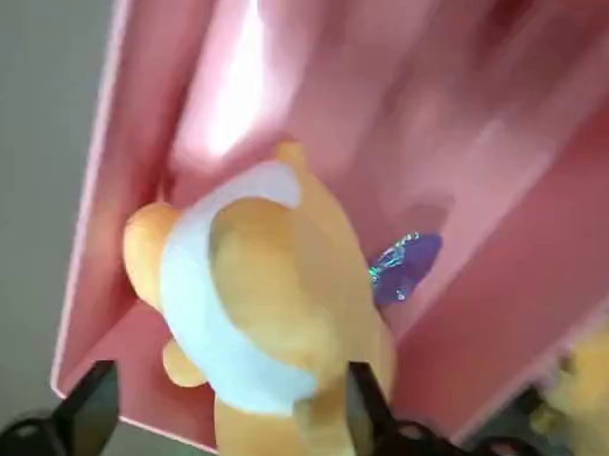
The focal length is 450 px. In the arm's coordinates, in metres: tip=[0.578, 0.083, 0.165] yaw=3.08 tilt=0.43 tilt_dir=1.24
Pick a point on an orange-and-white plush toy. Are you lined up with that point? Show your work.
Orange-and-white plush toy: pixel (268, 302)
Where the gripper would land: (242, 339)
Gap right in the image ≈ 0.009 m
Gap up in the image ≈ 0.015 m
Image right, in the arm's axes = (cos(yaw), sin(yaw)) = (cos(3.08), sin(3.08)) = (-0.998, 0.062)
Image up, in the arm's axes = (-sin(yaw), cos(yaw)) = (-0.062, -0.998)
Move = gap right × image right + gap up × image up = 0.009 × (-0.998, 0.062) + 0.015 × (-0.062, -0.998) = (-0.010, -0.014) m
Target = tip + move = (0.578, 0.083) + (-0.010, -0.014) = (0.568, 0.069) m
Distance to move = √((-0.010)² + (-0.014)²) = 0.017 m
Lined up (within 0.02 m)? 0.017 < 0.02, so yes
